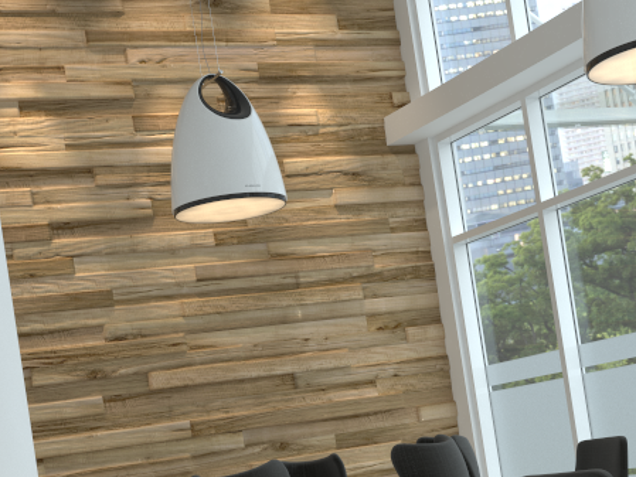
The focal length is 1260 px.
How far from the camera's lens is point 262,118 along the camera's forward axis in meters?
13.2

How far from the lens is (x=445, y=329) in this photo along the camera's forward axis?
13419mm

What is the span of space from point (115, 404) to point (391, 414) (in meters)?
2.88

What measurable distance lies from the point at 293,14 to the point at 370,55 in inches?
36.2

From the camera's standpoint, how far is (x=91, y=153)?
491 inches

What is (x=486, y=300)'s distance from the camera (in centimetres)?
1314

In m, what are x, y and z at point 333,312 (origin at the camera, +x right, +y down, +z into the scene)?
(0.16, 0.76, 13.05)

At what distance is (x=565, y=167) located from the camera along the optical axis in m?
11.9

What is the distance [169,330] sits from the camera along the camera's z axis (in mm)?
12383

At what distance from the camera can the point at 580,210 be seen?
11.8 meters

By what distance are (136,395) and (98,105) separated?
9.31 feet

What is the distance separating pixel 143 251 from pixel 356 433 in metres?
2.82

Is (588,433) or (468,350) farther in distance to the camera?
(468,350)

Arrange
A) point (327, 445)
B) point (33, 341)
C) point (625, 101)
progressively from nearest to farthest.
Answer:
point (625, 101) → point (33, 341) → point (327, 445)

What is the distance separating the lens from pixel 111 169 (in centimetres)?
1253

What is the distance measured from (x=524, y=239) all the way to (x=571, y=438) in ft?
6.68

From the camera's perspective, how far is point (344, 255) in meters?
13.2

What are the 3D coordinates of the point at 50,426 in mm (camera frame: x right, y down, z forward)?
(-2501, 1762, 11813)

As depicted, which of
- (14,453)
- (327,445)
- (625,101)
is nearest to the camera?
(14,453)

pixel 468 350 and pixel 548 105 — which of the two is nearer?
pixel 548 105

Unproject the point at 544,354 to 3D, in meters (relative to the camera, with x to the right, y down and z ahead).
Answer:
(2.24, 1.14, 12.31)

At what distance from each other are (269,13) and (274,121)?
3.77 feet
